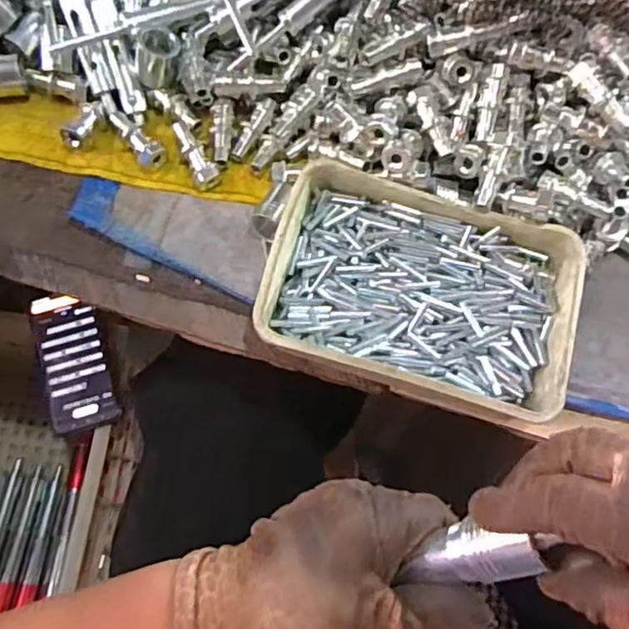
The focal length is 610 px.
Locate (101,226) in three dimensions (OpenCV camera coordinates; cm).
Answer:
(-14.7, -6.1, 42.0)

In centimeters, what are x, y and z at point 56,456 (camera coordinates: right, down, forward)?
(-39.9, 22.0, 94.0)

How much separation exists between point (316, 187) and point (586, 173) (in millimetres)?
189

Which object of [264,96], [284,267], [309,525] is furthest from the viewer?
[264,96]

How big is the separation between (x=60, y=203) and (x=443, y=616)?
1.190ft

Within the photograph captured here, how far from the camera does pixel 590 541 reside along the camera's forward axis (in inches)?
8.63

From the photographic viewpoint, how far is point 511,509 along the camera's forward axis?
0.242 metres

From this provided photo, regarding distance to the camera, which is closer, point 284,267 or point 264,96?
point 284,267

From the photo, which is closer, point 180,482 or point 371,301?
point 371,301

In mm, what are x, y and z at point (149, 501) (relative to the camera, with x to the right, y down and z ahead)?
(-146, 165, 534)

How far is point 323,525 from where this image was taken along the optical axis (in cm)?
28.6

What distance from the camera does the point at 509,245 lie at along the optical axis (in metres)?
0.429

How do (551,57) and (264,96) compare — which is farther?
(264,96)

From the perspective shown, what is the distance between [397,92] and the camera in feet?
1.424

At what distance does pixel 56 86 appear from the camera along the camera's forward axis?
0.449 m

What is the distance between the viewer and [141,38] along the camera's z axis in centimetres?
42.5

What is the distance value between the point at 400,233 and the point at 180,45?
0.209 meters

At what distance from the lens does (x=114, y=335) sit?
0.678 meters

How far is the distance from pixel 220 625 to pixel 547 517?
0.159 metres

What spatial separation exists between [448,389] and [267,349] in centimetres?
12.4

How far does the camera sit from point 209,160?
44.4 centimetres

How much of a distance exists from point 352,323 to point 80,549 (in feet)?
1.441

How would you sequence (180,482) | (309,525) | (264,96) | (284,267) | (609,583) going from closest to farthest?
(609,583) → (309,525) → (284,267) → (264,96) → (180,482)
